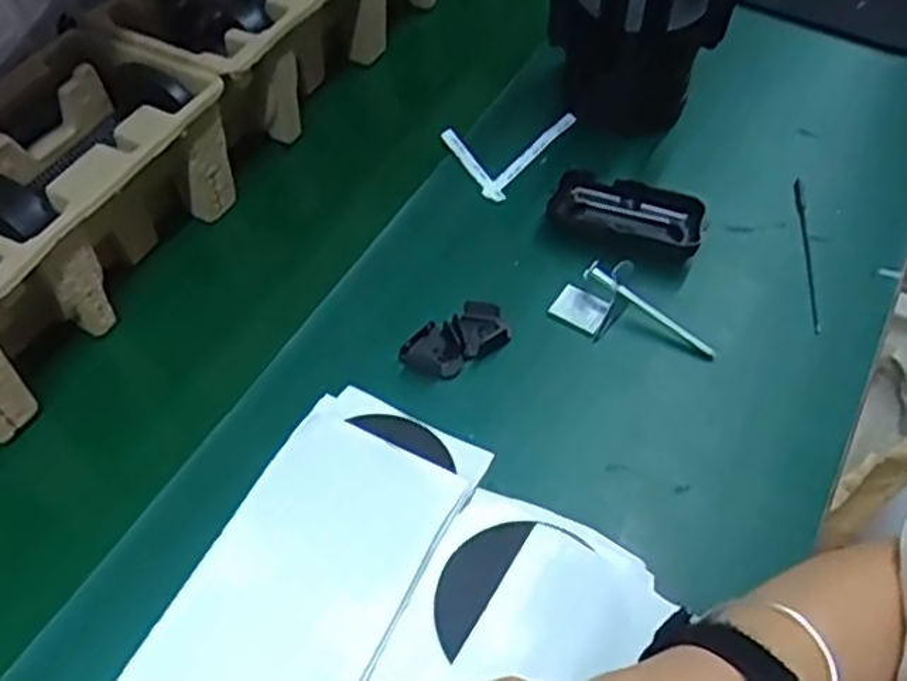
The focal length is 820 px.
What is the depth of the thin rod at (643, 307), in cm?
53.9
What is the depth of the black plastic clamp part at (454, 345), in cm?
53.7
